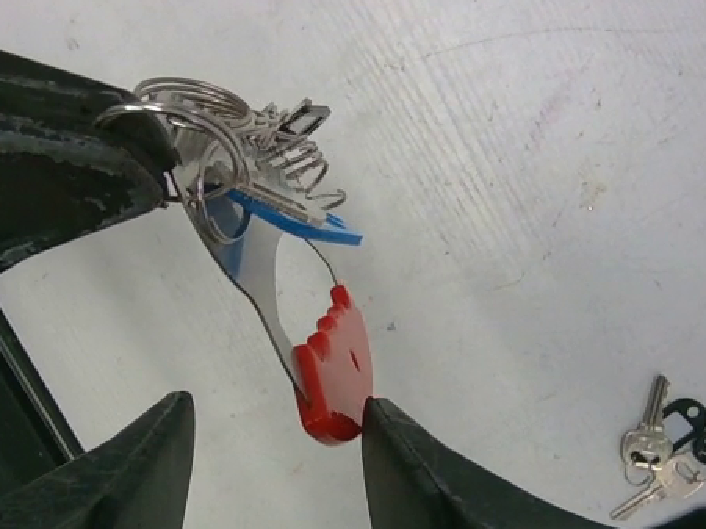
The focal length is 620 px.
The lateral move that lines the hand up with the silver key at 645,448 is 0.200 m to the right.
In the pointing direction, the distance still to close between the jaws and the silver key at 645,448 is 0.087 m.
